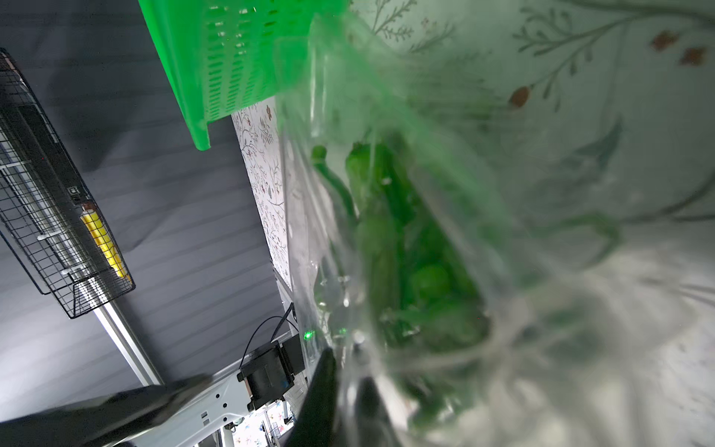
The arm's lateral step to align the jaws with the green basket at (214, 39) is 5.8 cm to the left.
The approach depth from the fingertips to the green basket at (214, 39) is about 6.5 cm.
